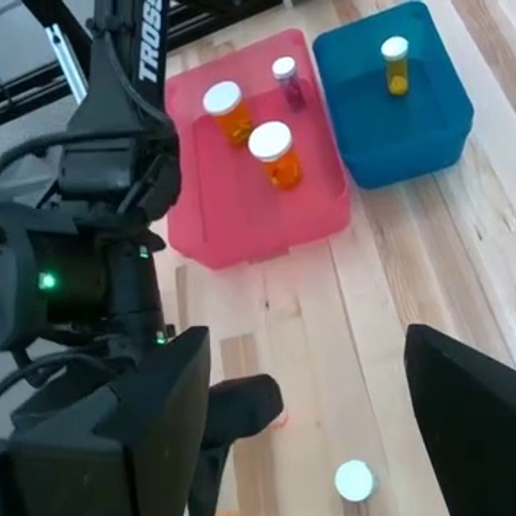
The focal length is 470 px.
To grasp the pink bin located at column 254, row 231, the jaws have to slide left.
In the pointing direction, the distance still to close between the jaws and the pink bin located at column 254, row 231 is 35.4 cm.
